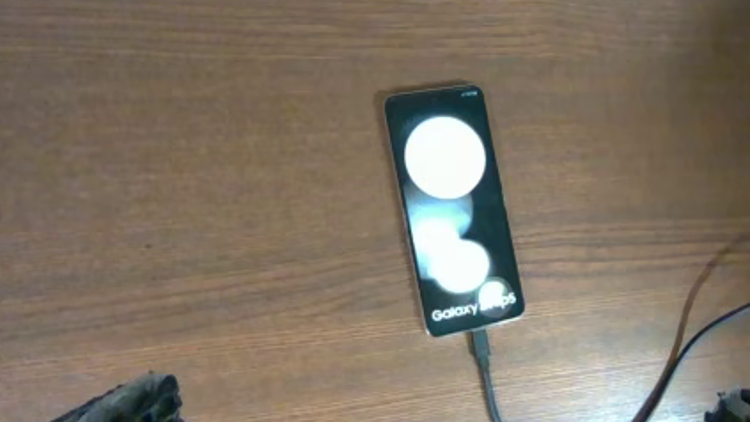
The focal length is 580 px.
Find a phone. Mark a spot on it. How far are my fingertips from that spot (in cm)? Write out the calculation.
Where the fingertips would meet: at (450, 415), depth ≈ 9.5 cm
Phone: at (461, 247), depth ≈ 39.4 cm
Ahead = object depth − fingertip depth = 39.4 − 9.5 = 29.9 cm
Right of the fingertips ≈ 0.4 cm
Down from the fingertips ≈ -1.0 cm
Straight-line distance = √(ahead² + right² + down²) = √(29.9² + 0.4² + (-1.0)²) = 29.9 cm
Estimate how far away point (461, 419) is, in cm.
38.9
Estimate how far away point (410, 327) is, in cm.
38.7
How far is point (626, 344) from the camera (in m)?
0.425
